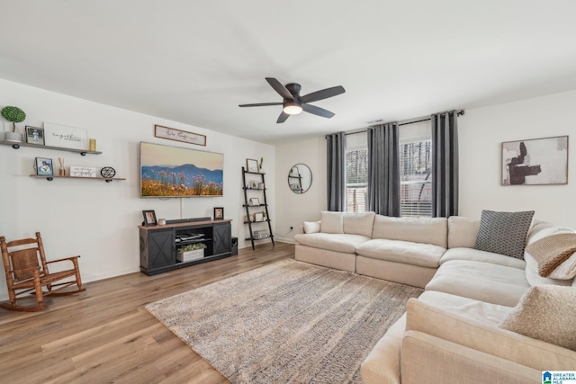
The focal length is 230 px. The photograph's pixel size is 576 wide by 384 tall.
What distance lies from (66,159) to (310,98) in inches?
128

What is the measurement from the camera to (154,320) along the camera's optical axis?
7.25ft

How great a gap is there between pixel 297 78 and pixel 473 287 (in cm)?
254

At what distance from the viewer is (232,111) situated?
3.59 m

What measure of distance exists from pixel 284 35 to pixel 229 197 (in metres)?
3.63

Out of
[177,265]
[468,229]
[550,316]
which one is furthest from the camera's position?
[177,265]

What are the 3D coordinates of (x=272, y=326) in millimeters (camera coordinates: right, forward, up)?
(-143, 2094, -1222)

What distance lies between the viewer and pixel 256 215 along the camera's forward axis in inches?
211

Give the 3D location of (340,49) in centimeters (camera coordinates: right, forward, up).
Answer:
(47, 207, 127)

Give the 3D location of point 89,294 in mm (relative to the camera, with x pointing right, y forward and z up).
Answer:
(-2377, 2770, -1229)

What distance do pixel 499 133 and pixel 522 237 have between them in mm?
1626

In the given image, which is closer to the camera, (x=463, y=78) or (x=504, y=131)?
(x=463, y=78)

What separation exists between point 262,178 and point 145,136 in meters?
2.63

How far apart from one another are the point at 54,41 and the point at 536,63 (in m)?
4.42

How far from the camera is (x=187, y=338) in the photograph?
192 centimetres

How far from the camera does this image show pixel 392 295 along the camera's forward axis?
2.72 m

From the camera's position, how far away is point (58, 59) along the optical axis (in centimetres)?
221

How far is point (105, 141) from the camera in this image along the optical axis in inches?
132

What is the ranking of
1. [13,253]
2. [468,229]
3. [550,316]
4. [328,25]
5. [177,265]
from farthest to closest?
1. [177,265]
2. [468,229]
3. [13,253]
4. [328,25]
5. [550,316]

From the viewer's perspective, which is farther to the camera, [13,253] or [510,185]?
[510,185]

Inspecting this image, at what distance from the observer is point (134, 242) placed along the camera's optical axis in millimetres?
3619

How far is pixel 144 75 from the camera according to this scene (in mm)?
2508

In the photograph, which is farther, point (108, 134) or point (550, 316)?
point (108, 134)
